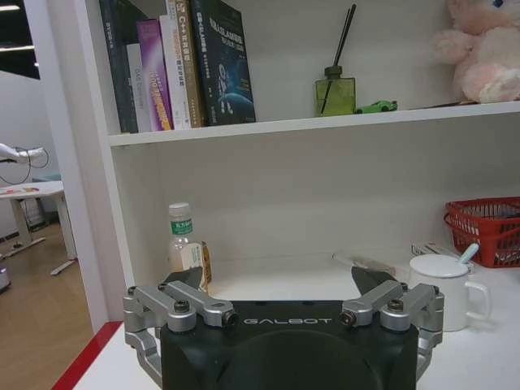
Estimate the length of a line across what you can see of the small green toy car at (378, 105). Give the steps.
True size ≈ 7.7 cm
Endpoints: (358, 108), (397, 104)
Size in pixels = √((397 - 358)² + (108 - 104)²) = 39 px
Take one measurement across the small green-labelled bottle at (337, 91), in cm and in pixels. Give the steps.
True size ≈ 9.0 cm
Endpoints: (315, 91), (355, 91)
Size in pixels = 355 - 315 = 40 px
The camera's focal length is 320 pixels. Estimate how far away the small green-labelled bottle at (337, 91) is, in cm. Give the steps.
Depth = focal length × true size / size in pixels = 320 × 9.0 / 40 = 72.0 cm
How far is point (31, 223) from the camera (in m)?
4.49
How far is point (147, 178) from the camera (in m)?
0.73
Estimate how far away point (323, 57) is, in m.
0.76
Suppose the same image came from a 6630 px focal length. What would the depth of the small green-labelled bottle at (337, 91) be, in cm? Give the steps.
Depth = focal length × true size / size in pixels = 6630 × 9.0 / 40 = 1491.8 cm
